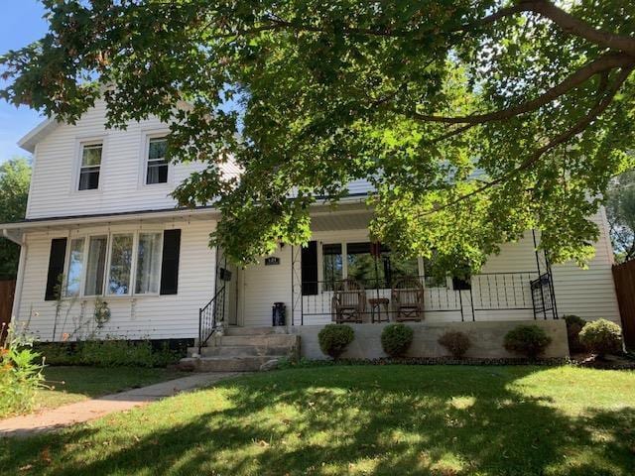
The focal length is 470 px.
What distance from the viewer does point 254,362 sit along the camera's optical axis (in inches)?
413

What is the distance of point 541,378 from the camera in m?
7.70

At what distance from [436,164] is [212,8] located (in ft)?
14.1

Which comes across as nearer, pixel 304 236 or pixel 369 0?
pixel 369 0

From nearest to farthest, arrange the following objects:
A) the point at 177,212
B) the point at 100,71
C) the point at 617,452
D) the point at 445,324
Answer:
the point at 617,452 → the point at 100,71 → the point at 445,324 → the point at 177,212

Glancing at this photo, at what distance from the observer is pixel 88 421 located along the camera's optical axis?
5.66 metres

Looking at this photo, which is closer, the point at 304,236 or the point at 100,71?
the point at 100,71

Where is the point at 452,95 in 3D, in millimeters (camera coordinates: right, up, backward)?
(2025, 2129, -7082)

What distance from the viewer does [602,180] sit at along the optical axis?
24.0 ft

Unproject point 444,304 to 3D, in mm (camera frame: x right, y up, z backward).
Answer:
(3485, -1845, -13047)

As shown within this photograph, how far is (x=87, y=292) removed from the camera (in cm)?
1368

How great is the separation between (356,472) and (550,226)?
568 centimetres

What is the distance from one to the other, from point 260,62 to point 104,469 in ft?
15.1

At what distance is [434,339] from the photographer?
35.2ft

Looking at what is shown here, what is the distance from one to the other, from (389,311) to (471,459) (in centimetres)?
867

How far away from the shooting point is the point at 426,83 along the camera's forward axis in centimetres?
545

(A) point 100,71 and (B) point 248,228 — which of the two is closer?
(A) point 100,71

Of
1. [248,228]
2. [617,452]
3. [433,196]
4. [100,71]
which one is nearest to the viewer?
[617,452]

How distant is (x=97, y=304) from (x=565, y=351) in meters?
12.0

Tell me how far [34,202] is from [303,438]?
1363 centimetres

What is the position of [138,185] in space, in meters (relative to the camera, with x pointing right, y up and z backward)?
(-5.37, 1.56, -14.19)

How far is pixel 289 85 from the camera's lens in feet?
19.6

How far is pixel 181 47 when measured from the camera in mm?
5113
